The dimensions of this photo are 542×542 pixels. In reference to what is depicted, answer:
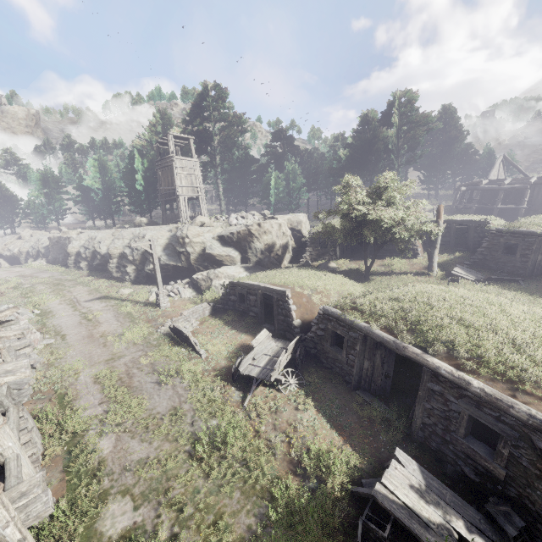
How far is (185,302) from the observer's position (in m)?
20.0

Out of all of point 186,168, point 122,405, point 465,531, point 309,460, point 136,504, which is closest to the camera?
point 465,531

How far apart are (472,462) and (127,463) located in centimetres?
974

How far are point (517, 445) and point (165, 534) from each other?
858cm

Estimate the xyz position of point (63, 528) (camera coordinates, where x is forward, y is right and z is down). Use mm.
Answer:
(6664, -5113, 6320)

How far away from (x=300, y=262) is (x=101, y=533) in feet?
70.4

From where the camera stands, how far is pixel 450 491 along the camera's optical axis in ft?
22.4

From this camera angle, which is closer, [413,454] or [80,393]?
[413,454]

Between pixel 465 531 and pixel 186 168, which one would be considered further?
pixel 186 168

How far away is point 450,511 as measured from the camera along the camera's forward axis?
652 cm

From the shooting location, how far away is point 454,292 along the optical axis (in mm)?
12344

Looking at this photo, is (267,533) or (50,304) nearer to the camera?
(267,533)

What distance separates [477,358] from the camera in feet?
25.5

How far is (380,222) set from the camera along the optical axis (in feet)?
55.4

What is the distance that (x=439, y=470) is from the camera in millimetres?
7867

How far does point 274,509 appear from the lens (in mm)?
6906

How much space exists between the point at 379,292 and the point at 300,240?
747 inches

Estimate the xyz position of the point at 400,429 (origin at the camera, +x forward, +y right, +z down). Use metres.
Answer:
(8.76, 4.20, 5.13)

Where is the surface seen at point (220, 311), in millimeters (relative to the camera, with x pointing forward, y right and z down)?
(18266, -3396, 2711)

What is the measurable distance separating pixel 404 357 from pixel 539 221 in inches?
547

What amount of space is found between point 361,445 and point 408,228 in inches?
582

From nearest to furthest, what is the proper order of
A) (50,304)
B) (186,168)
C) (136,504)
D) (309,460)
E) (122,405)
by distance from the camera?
(136,504), (309,460), (122,405), (50,304), (186,168)

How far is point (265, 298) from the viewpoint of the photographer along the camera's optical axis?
1800 cm
